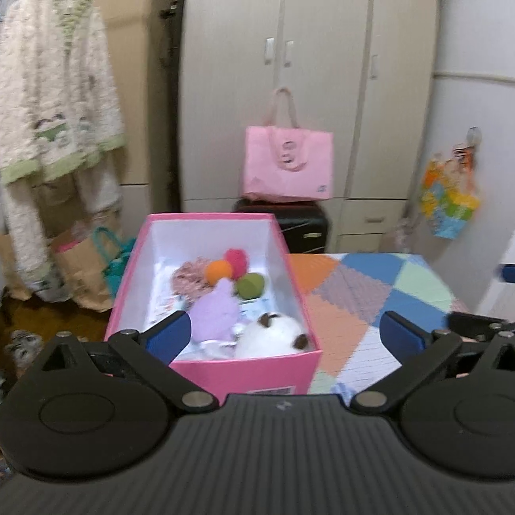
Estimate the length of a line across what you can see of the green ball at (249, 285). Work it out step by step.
Actual size ≈ 4.1 cm
Edges: (249, 273), (249, 300)
Size in pixels = 300 - 273 = 27 px
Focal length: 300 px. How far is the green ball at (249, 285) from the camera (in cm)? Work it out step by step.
Distance from the camera = focal length * actual size / size in pixels = 300 * 4.1 / 27 = 45.6 cm
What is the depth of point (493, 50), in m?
0.672
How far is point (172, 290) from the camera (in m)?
0.442
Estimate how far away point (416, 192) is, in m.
1.289
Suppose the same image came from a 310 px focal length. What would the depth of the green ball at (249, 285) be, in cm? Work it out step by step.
Distance from the camera = focal length * actual size / size in pixels = 310 * 4.1 / 27 = 47.1 cm
